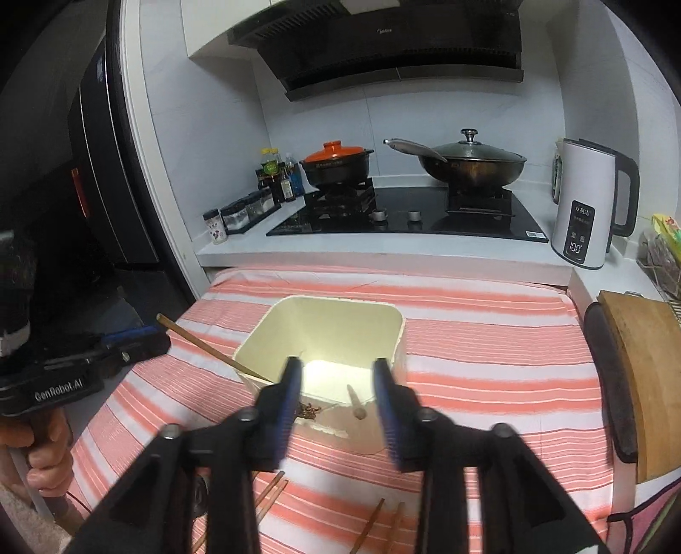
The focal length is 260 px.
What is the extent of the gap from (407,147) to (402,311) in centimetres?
30.2

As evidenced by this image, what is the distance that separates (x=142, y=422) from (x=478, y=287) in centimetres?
65.2

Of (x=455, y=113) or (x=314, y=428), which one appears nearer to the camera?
(x=314, y=428)

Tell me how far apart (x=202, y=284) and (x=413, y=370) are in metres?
0.744

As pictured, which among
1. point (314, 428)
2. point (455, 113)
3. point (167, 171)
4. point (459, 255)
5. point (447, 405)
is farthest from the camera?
point (455, 113)

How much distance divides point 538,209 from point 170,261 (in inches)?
45.97

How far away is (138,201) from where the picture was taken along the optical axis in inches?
24.31

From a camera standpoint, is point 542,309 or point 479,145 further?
point 479,145

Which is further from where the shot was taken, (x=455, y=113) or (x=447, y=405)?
(x=455, y=113)

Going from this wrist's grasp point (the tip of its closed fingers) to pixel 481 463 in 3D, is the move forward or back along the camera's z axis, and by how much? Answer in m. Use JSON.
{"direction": "back", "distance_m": 0.064}

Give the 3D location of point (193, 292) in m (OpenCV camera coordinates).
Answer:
(-0.479, -0.008, 0.789)

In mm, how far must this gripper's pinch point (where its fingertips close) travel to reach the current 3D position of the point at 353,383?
225

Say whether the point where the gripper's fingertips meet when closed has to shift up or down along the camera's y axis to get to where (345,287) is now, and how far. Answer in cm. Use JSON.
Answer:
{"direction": "up", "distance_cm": 5.0}

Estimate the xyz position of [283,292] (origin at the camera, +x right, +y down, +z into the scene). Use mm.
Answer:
(-113, -5, 558)

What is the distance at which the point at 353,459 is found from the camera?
254 millimetres

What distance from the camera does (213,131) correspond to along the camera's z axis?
73.5cm

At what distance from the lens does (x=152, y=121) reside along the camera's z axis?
0.502 metres

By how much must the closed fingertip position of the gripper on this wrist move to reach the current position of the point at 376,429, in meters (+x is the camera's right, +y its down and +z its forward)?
(0.036, 0.088, 0.088)

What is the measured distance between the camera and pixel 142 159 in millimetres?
526

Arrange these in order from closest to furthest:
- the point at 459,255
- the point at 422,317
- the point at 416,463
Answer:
1. the point at 416,463
2. the point at 422,317
3. the point at 459,255

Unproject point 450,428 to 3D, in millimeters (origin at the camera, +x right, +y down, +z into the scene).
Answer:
(39, 46, 75)

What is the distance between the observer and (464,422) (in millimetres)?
254

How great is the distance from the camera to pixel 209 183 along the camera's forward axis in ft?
2.534

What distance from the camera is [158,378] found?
40.3 centimetres

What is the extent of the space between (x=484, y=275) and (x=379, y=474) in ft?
1.287

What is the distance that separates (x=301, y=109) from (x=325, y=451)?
3.772 ft

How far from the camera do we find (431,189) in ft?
2.712
